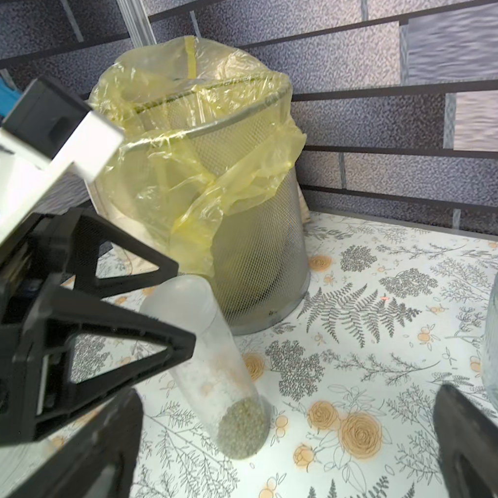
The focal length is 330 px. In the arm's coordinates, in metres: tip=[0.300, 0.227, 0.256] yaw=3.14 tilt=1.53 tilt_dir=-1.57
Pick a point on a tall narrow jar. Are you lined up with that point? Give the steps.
Tall narrow jar: pixel (216, 369)
Going straight down, the gripper lands: below the picture
Error right in the picture ~ -0.078 m
Error up in the picture ~ 0.112 m
Picture right, in the arm's axes = (cos(yaw), sin(yaw)) = (cos(3.14), sin(3.14)) = (-1.000, 0.002)
Picture up, in the arm's axes = (-sin(yaw), cos(yaw)) = (-0.002, -1.000)
Move = error right * picture right + error up * picture up = -0.078 * (-1.000, 0.002) + 0.112 * (-0.002, -1.000) = (0.078, -0.112) m
Goal = tip + move = (0.300, 0.227) + (0.078, -0.112) = (0.378, 0.115) m
Distance to move = sqrt(0.078**2 + (-0.112)**2) = 0.136 m
Lined up (within 0.02 m)? 0.136 >= 0.02, so no
